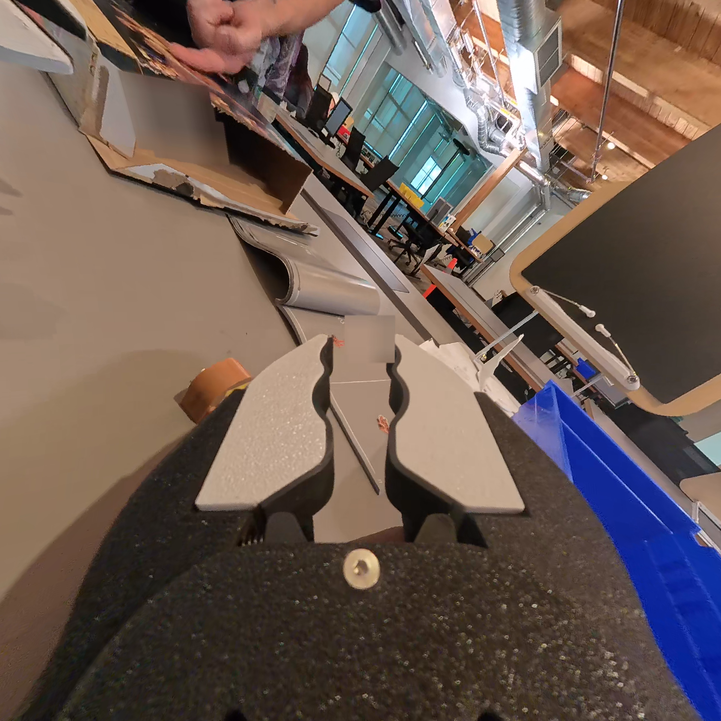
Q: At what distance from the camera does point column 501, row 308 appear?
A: 327.9 cm
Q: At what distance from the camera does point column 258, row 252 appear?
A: 34.2 cm
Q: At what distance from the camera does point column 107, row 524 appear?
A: 11.7 cm
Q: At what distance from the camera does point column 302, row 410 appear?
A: 8.6 cm
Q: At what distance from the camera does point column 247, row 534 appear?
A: 6.1 cm
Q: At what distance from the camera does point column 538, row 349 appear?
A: 241.4 cm
